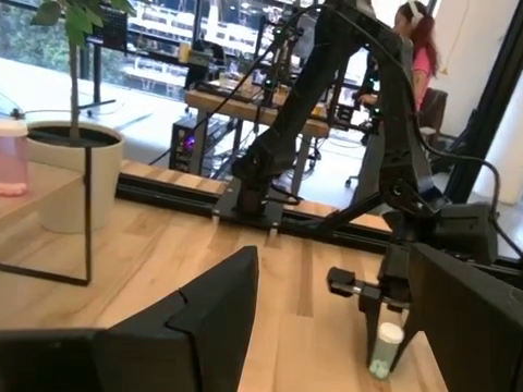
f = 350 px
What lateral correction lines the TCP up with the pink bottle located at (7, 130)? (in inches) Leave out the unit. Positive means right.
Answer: -9.9
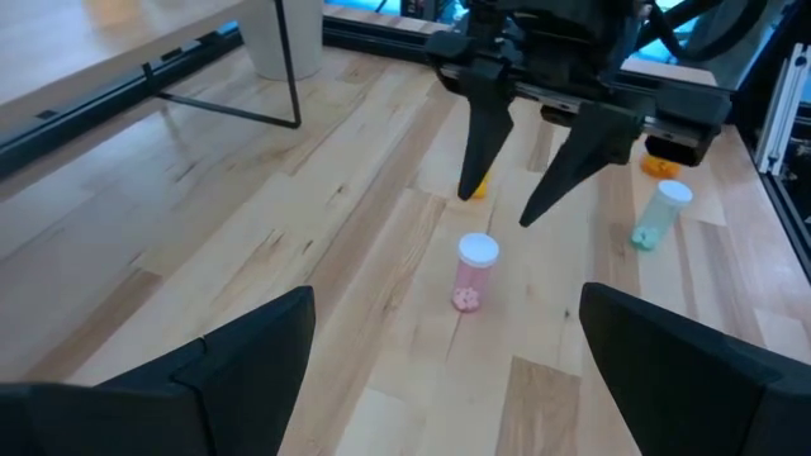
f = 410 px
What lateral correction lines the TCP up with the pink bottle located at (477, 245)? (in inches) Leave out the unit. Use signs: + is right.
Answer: +1.4
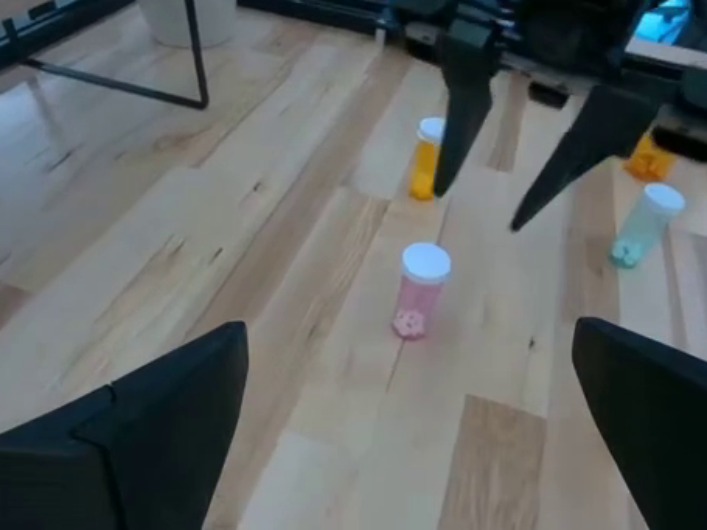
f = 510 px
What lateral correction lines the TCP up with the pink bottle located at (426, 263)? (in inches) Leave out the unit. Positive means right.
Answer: +0.9
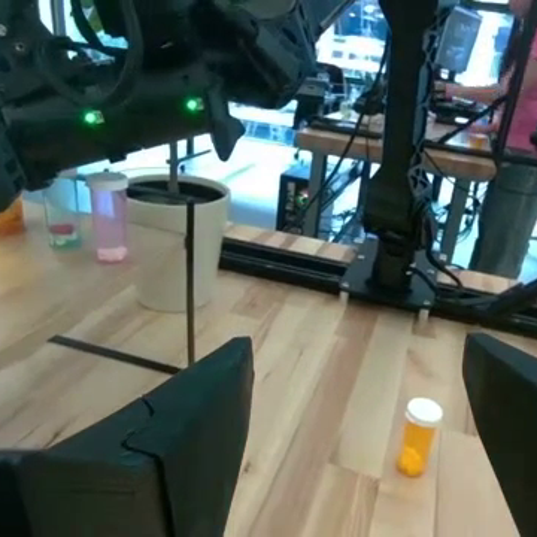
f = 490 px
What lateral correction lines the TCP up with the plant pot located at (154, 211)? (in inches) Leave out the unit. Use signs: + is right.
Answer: -7.0
